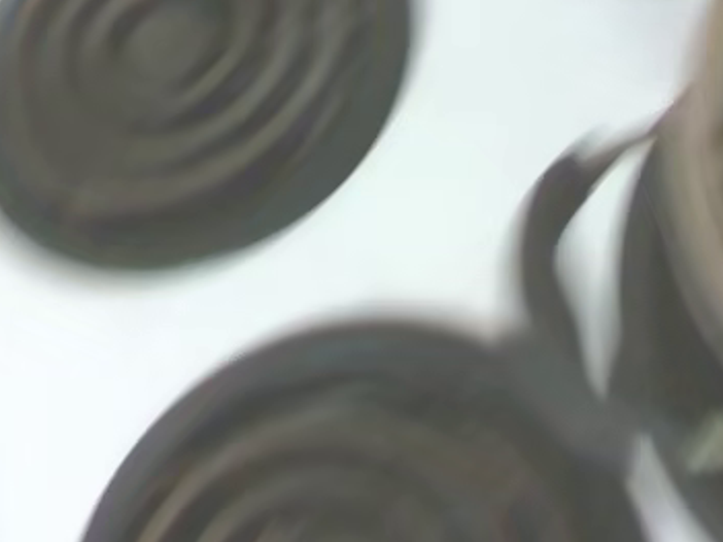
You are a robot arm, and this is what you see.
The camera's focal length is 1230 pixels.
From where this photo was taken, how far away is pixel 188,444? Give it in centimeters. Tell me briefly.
Close to 39.0 cm.
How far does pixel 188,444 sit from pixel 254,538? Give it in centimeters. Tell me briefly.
Roughly 3.8 cm in a straight line.
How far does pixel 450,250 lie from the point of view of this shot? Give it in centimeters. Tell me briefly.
Maybe 39.4 cm.
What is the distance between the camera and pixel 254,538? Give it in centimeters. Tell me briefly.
Roughly 37.2 cm.
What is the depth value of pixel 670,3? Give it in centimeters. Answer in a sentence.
The camera is 40.5 cm from pixel 670,3.
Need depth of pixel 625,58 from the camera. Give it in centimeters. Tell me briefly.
40.2 cm, roughly.
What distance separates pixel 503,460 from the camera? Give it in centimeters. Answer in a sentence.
The depth is 35.9 cm.
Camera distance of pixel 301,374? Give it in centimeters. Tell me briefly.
Looks like 38.8 cm.
